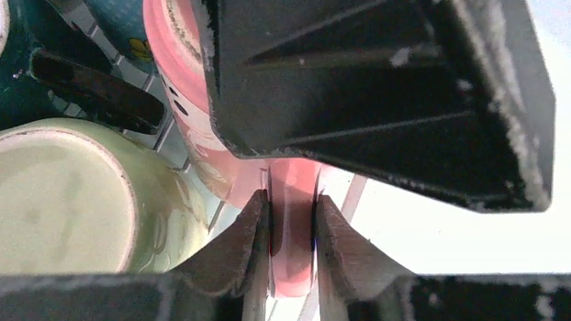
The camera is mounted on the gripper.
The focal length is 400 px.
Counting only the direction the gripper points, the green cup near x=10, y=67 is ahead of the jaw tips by 39 mm.
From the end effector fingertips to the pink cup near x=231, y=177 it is 29 mm.
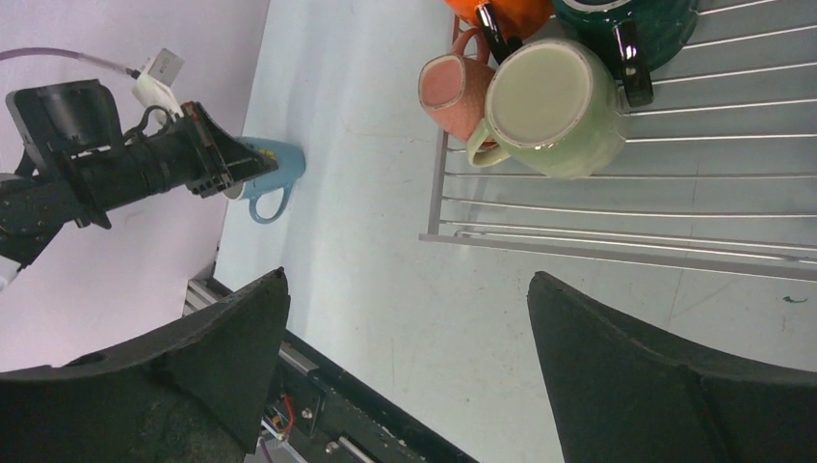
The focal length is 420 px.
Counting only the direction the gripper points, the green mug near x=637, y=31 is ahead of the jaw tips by 178 mm.
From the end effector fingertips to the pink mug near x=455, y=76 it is 213 mm.
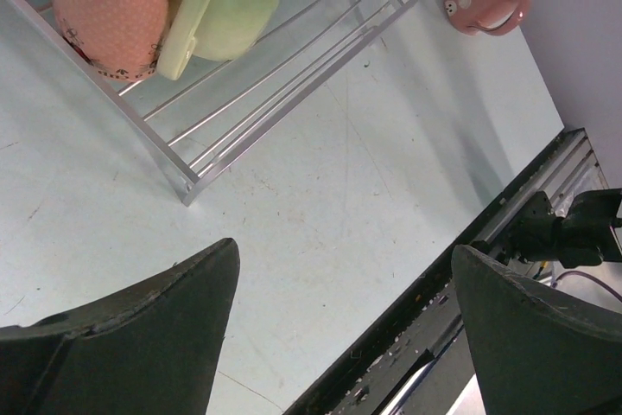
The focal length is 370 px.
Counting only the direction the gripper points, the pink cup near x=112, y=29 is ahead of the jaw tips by 144 mm.
